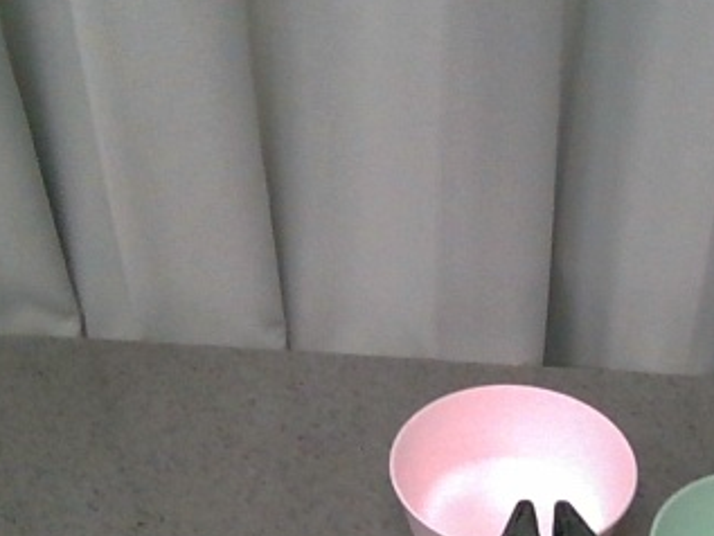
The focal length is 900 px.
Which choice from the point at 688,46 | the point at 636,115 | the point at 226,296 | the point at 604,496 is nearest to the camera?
the point at 604,496

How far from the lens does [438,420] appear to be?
0.464m

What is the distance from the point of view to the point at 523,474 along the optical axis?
1.542ft

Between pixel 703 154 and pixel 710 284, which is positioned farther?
pixel 710 284

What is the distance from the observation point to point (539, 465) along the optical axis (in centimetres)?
46.8

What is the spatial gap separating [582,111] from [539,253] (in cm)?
8.9

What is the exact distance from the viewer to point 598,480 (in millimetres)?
438

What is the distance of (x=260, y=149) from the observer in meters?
0.540

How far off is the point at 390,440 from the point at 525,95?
208 mm

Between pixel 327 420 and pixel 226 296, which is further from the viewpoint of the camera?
pixel 226 296

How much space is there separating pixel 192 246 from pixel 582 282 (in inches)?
9.64

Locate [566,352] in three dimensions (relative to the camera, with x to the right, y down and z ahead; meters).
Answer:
(0.141, 0.057, 0.593)

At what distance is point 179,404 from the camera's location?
1.813 feet

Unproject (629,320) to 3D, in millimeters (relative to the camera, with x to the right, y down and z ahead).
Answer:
(174, 34, 559)

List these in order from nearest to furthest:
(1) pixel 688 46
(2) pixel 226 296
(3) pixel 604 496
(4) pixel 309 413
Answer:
(3) pixel 604 496
(1) pixel 688 46
(4) pixel 309 413
(2) pixel 226 296

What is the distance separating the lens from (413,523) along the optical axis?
0.409m

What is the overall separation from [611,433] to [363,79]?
0.234 meters

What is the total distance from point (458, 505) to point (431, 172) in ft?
0.619

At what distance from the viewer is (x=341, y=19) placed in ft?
1.614

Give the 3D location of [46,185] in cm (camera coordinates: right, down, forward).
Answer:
(-19.2, -5.0, 58.2)

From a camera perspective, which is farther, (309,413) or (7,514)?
(309,413)

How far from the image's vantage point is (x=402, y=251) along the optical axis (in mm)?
554

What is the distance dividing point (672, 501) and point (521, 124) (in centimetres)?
22.2
